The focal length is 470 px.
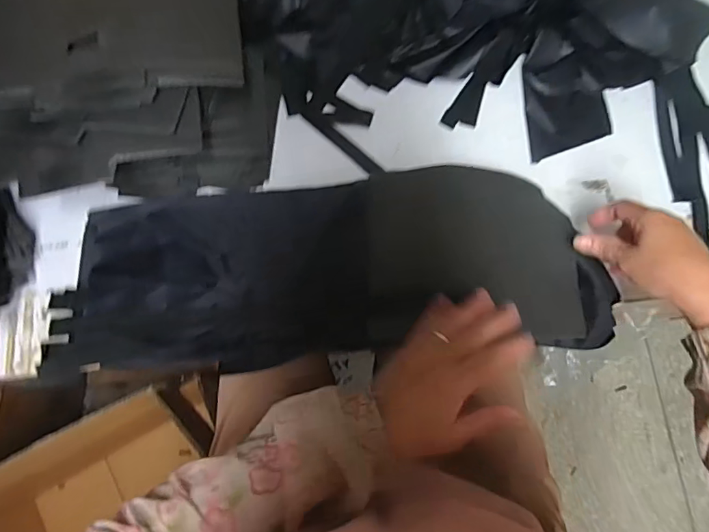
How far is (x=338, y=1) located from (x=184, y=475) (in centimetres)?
52.8

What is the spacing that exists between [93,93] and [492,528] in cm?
45.8

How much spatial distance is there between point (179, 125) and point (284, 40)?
8.29 inches

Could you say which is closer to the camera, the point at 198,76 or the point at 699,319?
the point at 699,319

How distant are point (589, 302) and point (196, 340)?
0.417 meters

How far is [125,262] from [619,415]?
3.965 ft

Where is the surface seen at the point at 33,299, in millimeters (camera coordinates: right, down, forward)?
(-366, 38, 540)

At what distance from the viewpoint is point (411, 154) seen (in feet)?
1.892

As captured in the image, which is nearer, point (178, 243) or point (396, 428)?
point (396, 428)

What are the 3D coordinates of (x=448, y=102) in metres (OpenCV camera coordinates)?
(0.118, -0.204, 0.593)

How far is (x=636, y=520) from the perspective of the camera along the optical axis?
1155 mm

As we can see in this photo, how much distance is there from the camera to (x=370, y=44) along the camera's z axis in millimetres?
587

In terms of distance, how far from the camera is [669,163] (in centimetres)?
57.4

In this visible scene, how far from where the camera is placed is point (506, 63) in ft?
1.920

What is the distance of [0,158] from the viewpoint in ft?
1.422

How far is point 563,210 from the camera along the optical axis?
552 mm

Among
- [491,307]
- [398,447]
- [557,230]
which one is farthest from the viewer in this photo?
[557,230]

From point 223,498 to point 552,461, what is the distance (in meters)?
1.072

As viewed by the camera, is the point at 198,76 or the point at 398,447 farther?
the point at 198,76

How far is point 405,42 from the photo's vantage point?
577 mm

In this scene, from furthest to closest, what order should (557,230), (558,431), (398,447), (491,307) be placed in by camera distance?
(558,431) → (557,230) → (491,307) → (398,447)

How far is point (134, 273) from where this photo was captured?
539 mm

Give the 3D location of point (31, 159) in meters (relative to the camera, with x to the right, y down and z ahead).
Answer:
(-0.289, -0.095, 0.423)
